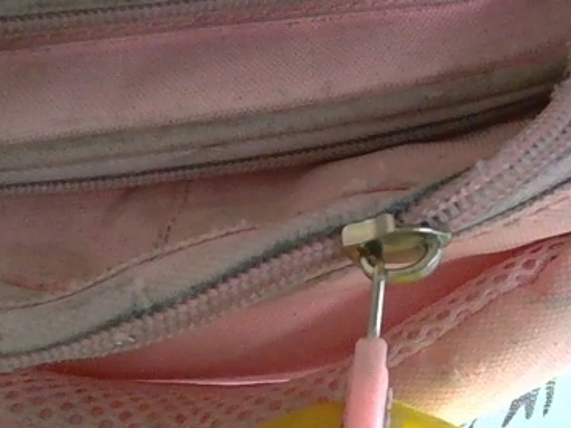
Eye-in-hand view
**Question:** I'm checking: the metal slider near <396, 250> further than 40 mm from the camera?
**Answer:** Yes.

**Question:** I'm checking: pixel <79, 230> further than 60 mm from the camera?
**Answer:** Yes.

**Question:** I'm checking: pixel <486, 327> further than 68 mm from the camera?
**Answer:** Yes.

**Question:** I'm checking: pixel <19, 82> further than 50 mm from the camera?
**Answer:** Yes.

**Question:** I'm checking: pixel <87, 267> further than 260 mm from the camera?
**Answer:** No.

